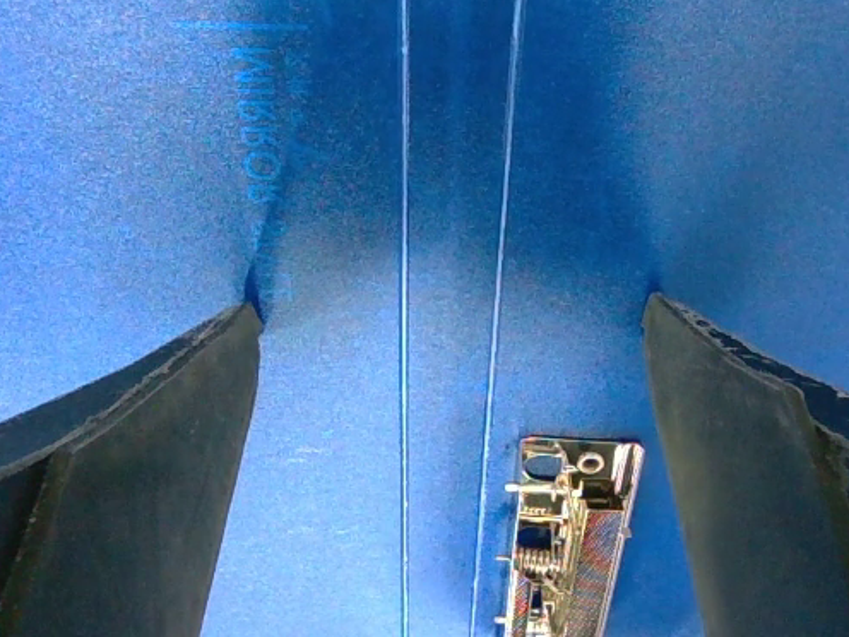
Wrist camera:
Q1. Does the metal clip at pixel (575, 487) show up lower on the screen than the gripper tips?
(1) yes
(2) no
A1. 1

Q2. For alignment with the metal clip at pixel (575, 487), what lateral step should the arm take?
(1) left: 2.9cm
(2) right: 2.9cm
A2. 2

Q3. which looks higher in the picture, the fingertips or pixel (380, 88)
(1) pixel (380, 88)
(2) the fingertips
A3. 1

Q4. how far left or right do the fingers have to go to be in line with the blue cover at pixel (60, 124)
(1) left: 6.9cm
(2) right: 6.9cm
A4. 1

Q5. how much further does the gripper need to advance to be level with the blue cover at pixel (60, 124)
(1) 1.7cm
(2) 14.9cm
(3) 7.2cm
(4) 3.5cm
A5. 1

